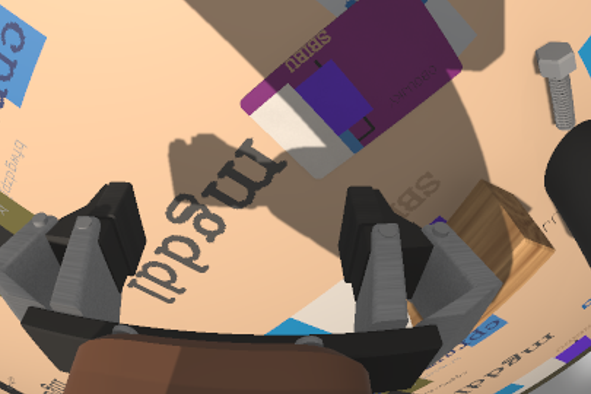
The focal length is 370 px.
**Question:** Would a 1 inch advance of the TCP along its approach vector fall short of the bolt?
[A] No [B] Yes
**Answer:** [B] Yes

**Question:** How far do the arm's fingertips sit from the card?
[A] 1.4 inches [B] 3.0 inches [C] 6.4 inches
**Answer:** [B] 3.0 inches

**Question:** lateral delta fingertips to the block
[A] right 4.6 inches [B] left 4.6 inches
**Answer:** [A] right 4.6 inches

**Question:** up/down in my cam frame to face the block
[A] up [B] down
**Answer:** [B] down

